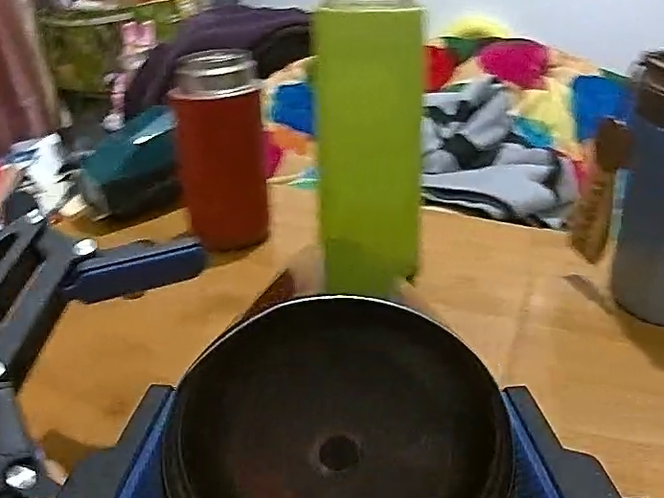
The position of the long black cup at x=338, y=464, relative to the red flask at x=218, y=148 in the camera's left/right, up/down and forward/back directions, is 0.072 m to the right, 0.106 m down and 0.254 m back.
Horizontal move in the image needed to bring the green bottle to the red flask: left.
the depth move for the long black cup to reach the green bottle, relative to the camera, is farther
